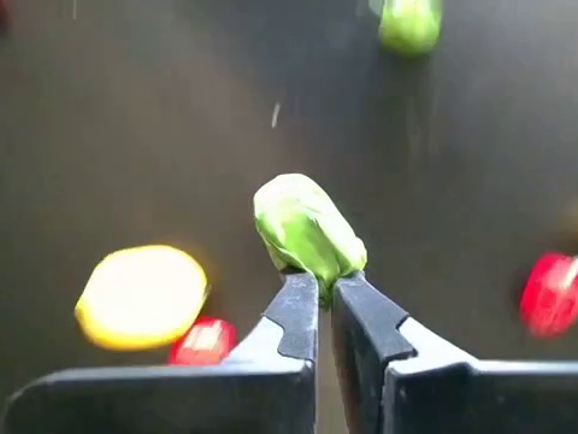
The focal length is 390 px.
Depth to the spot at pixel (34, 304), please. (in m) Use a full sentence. In this image, the depth of the spot at pixel (34, 304) is roughly 0.263 meters.
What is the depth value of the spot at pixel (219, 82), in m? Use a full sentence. From where the picture was taken, the spot at pixel (219, 82) is about 0.261 meters away.
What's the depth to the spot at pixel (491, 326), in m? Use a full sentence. The camera is separated from the spot at pixel (491, 326) by 0.244 meters.
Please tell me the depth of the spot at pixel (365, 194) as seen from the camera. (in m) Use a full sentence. The spot at pixel (365, 194) is at a depth of 0.252 meters.
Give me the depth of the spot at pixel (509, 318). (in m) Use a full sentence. The camera is separated from the spot at pixel (509, 318) by 0.243 meters.
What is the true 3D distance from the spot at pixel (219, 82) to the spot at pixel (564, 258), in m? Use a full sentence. The distance separating the spot at pixel (219, 82) and the spot at pixel (564, 258) is roughly 0.248 meters.
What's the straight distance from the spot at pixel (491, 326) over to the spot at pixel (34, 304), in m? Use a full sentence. Going straight from the spot at pixel (491, 326) to the spot at pixel (34, 304) covers 0.300 meters.
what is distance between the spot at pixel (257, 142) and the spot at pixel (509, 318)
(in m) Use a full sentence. The real-world distance between the spot at pixel (257, 142) and the spot at pixel (509, 318) is approximately 0.196 meters.
